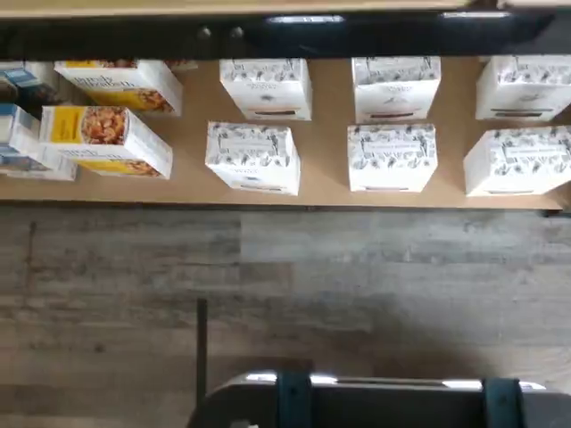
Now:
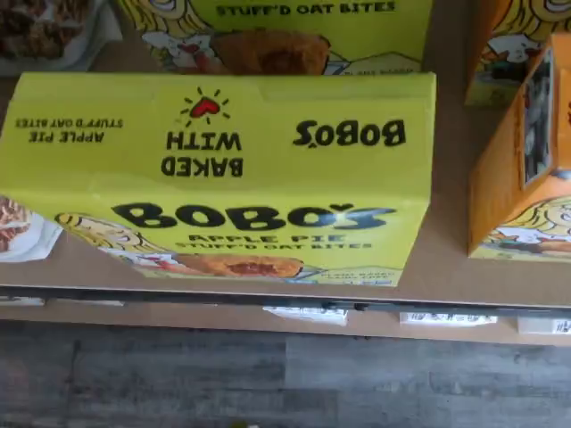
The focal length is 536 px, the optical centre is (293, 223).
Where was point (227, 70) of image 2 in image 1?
out of view
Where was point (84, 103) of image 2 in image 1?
out of view
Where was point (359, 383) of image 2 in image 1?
[312, 255]
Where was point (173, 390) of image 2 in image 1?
[130, 266]
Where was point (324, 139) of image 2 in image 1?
out of view
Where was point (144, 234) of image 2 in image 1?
out of view
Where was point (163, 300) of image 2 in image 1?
[48, 57]
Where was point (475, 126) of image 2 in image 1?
out of view
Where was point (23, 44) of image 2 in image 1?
out of view
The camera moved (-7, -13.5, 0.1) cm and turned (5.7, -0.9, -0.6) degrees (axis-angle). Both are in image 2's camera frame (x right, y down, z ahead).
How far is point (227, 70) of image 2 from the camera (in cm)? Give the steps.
In image 1: out of view, so can't triangulate
Depth ≈ 31.8 cm
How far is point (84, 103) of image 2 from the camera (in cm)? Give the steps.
In image 1: out of view, so can't triangulate
Depth ≈ 19.6 cm
